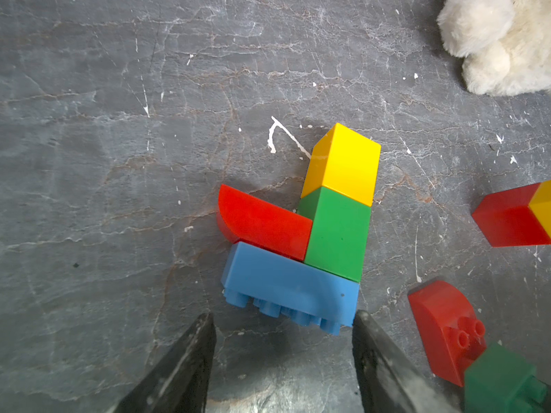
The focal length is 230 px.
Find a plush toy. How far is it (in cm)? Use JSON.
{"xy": [530, 45], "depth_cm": 20.3}
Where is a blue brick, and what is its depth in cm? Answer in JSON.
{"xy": [292, 288], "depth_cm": 10.5}
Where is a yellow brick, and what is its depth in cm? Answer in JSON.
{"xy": [342, 169], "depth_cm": 12.8}
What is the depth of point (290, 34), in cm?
18.0
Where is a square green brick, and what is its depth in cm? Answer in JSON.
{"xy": [340, 215], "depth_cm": 12.2}
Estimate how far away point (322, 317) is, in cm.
10.7
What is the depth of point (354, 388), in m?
0.135
